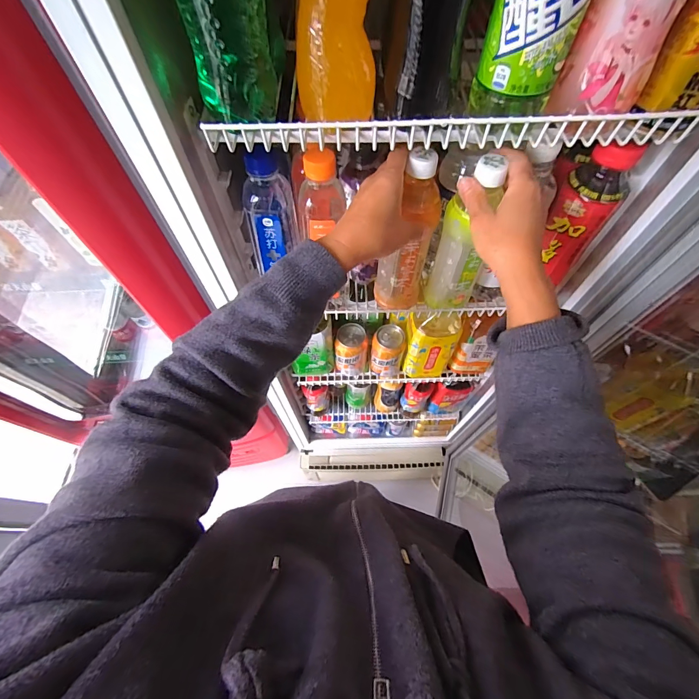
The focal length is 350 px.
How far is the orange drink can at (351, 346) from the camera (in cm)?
69.2
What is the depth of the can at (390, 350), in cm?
69.2
